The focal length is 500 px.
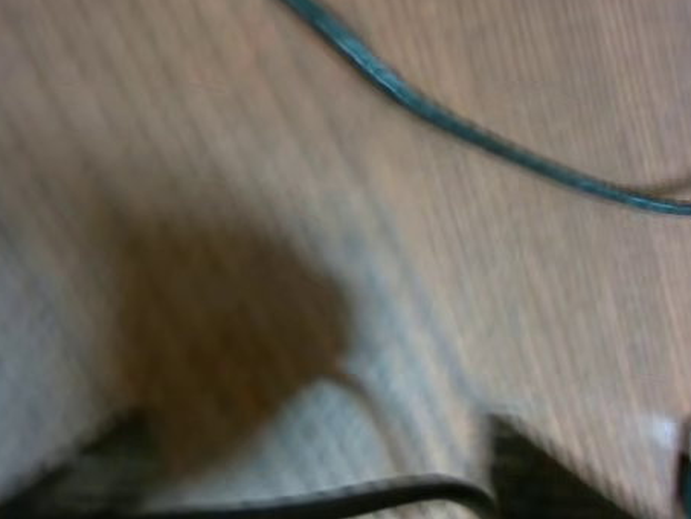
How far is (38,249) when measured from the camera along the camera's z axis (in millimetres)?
94

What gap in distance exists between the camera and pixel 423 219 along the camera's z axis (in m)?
0.132

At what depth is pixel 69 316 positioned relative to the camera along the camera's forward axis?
98 millimetres

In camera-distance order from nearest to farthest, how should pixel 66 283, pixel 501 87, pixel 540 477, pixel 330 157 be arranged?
pixel 540 477, pixel 66 283, pixel 330 157, pixel 501 87

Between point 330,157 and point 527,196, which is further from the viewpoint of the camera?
point 527,196

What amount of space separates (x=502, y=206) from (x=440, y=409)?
0.198ft

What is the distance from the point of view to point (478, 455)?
5.89 inches

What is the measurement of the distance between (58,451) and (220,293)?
0.046 metres

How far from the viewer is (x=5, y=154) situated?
0.295ft

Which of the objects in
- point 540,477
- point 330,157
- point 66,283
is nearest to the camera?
point 540,477

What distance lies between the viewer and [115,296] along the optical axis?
101mm

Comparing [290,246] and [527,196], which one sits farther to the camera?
[527,196]

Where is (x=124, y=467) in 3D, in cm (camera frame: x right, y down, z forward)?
(-3.7, 3.4, 8.0)

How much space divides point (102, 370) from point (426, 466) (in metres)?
0.091

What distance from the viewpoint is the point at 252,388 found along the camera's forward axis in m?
0.116

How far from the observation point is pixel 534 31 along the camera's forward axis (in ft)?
0.466

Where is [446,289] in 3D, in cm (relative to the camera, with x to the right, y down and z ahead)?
(2.8, 0.8, 13.8)

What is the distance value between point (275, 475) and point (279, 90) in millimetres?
92

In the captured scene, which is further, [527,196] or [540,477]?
[527,196]

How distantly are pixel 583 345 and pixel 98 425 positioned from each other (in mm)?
144

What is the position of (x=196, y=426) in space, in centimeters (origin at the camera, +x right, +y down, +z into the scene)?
(-3.4, 3.8, 11.1)

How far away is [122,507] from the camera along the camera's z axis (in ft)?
0.266

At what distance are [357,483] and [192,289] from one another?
69 millimetres
